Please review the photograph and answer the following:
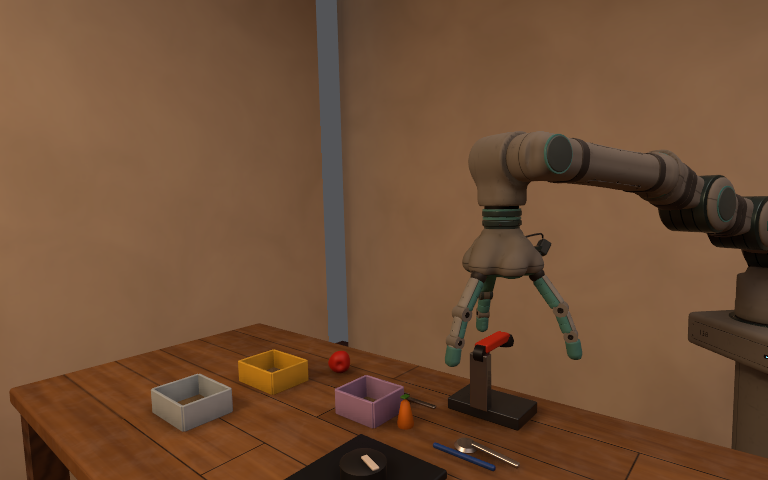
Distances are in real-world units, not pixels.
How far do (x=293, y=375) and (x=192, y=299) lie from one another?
3.860 ft

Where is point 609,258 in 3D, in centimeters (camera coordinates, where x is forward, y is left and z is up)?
(190.0, -94.2, -7.7)

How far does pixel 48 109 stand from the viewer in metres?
1.597

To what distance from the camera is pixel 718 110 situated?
1.625 m

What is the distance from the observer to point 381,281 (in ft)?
8.971

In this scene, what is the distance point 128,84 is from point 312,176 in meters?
0.989

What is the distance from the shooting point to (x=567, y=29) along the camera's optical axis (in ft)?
6.333

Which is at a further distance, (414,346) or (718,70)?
(414,346)

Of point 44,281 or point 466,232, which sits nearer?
point 44,281

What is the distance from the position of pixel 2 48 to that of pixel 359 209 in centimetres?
176.5

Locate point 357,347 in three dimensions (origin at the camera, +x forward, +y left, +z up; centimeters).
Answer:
(291.6, 17.0, -68.9)

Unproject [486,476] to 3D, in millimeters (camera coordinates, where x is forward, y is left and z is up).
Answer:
(691, -156, -359)

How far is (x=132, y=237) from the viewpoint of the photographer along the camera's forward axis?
5.982 feet

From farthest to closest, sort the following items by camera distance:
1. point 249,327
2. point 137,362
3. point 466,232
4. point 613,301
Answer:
point 466,232
point 613,301
point 249,327
point 137,362

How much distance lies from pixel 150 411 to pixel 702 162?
191.2cm

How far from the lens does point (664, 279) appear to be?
5.833ft

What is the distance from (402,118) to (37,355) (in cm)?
194.4

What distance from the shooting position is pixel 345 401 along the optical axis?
884 mm

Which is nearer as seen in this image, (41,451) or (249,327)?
(41,451)

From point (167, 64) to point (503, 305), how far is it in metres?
1.856

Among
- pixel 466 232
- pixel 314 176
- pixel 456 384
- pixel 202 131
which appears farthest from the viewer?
pixel 314 176

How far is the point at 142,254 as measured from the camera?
1.855 metres

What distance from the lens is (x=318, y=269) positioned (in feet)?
8.483
